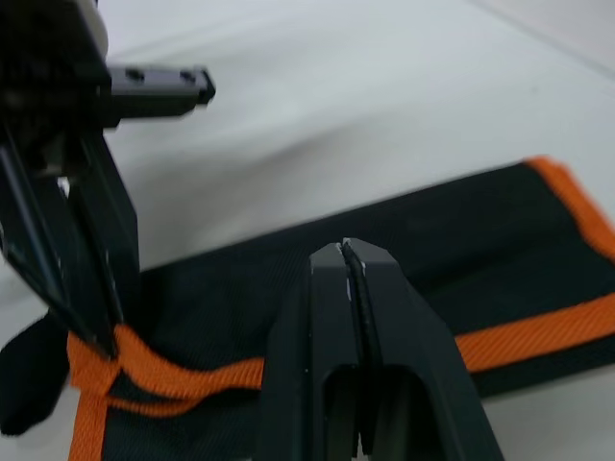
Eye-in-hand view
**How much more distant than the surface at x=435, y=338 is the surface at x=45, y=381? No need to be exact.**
2 inches

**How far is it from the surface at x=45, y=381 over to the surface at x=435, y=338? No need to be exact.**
5 inches

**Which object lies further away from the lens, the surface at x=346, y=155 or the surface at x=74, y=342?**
the surface at x=346, y=155

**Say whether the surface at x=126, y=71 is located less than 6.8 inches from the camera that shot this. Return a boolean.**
true

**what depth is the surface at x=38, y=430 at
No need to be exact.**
4 inches

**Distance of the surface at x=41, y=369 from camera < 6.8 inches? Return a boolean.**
true

